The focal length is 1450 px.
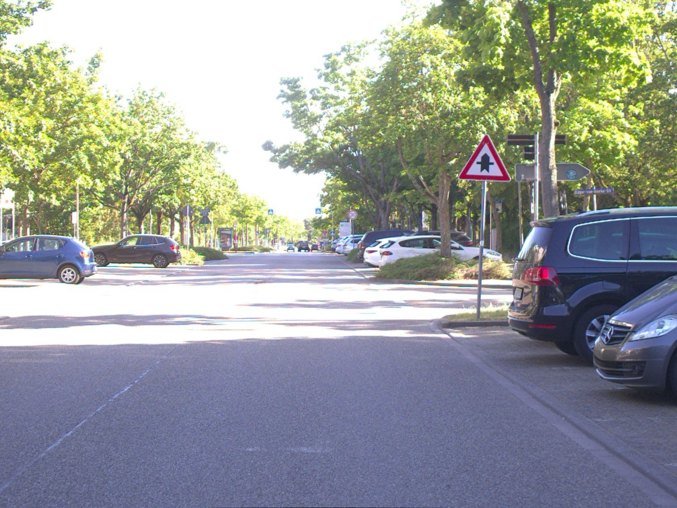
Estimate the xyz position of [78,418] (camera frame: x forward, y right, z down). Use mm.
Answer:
(11921, -2148, 1342)

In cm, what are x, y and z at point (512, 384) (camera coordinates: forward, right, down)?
(1521, 182, 136)

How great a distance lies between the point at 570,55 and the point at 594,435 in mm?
14896

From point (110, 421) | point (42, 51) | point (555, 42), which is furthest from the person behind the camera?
point (42, 51)

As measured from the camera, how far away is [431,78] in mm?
43946

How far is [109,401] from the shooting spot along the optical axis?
1304 centimetres

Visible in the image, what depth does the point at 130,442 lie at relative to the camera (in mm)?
10581

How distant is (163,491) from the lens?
862 centimetres

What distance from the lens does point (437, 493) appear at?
28.6ft

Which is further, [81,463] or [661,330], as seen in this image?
[661,330]

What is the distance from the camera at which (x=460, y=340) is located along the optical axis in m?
20.9

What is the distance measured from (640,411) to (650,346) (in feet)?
1.85

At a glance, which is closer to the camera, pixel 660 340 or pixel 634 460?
pixel 634 460

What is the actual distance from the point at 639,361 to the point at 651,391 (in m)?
0.28

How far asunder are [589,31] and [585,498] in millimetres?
17726

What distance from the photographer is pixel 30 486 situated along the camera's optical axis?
345 inches

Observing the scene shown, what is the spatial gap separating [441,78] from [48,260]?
41.9ft

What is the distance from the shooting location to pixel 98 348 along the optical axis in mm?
19190

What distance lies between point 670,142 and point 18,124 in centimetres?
2258

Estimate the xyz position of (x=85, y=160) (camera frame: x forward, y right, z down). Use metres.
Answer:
(60.65, -10.60, -3.90)

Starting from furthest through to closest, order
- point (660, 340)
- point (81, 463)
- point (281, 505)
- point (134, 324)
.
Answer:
1. point (134, 324)
2. point (660, 340)
3. point (81, 463)
4. point (281, 505)

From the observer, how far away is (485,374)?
1616cm

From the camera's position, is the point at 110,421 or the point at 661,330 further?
the point at 661,330
